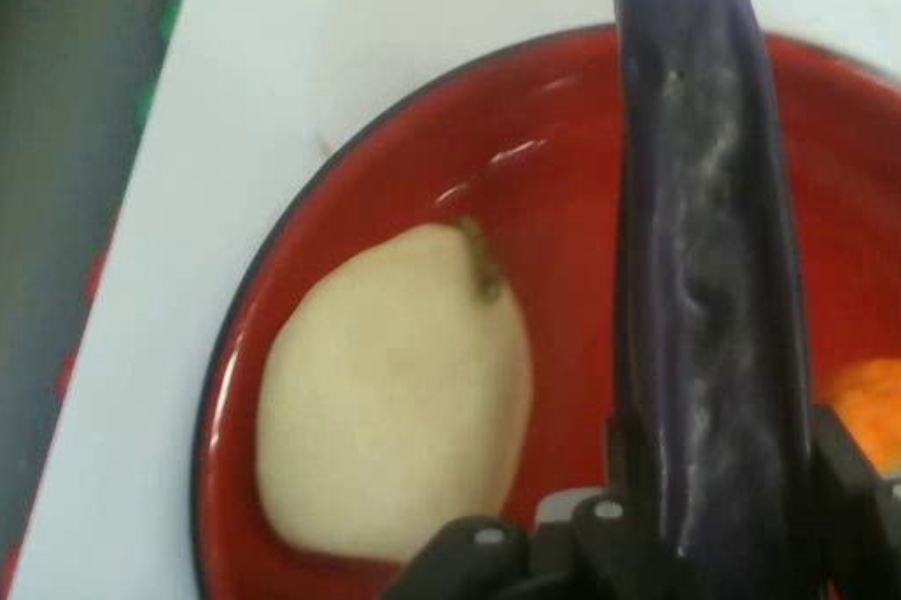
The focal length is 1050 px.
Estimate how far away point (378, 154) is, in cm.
30.1
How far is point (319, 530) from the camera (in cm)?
25.4
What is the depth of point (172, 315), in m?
0.325
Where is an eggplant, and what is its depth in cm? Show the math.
Pixel: (711, 375)
Opposite edges: (618, 258), (796, 246)
Size in pixels = sqrt((796 - 618)^2 + (258 - 246)^2) = 178 px
Physical size: about 2.8 cm
Distance = focal length * physical size / size in pixels = 1050 * 2.8 / 178 = 16.5 cm
